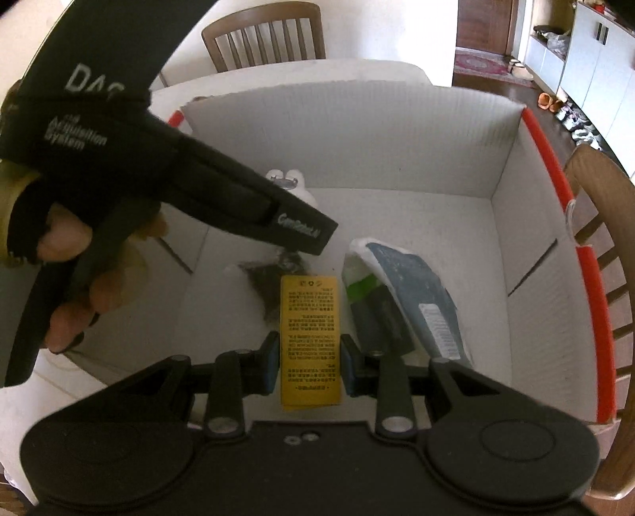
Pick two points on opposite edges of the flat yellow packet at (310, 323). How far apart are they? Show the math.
Physical size ≈ 6.4 cm
Edge pixels: (310, 275), (310, 408)
Apparent size = 408 - 275 = 133 px
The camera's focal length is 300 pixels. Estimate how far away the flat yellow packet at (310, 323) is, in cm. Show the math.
Distance = focal length * physical size / apparent size = 300 * 6.4 / 133 = 14.4 cm
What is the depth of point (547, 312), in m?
0.13
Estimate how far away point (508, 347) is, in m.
0.17
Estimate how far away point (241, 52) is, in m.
0.90
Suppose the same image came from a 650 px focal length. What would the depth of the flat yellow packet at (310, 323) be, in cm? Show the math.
Distance = focal length * physical size / apparent size = 650 * 6.4 / 133 = 31.3 cm
